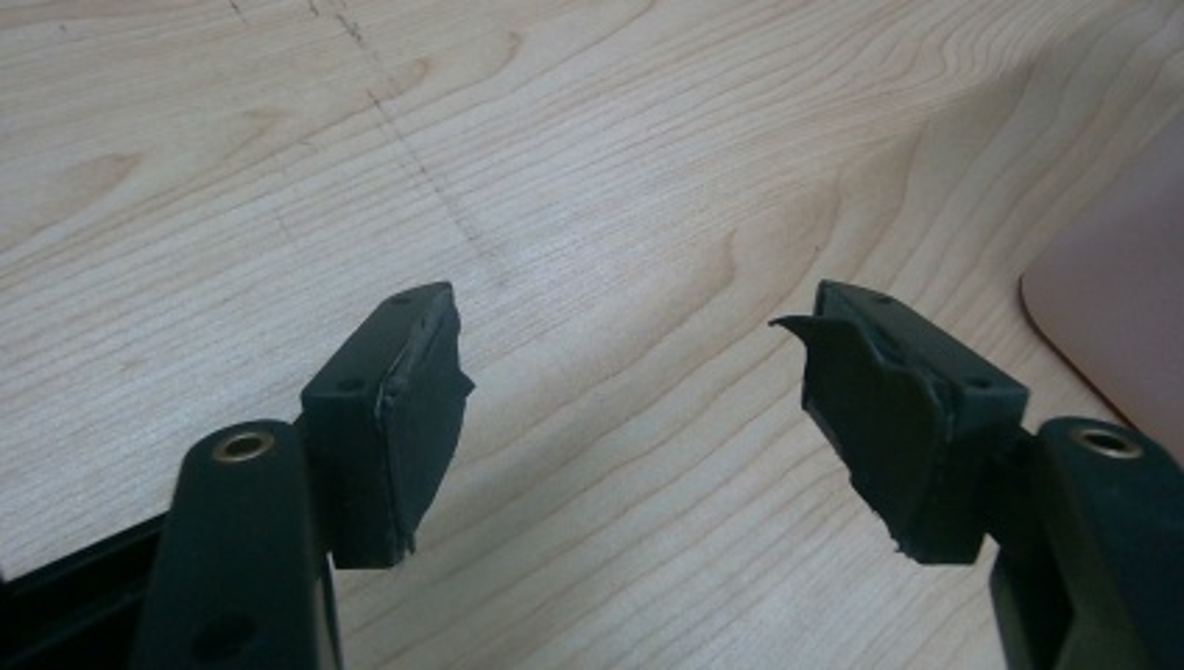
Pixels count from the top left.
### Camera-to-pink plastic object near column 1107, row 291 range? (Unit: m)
about 0.176 meters

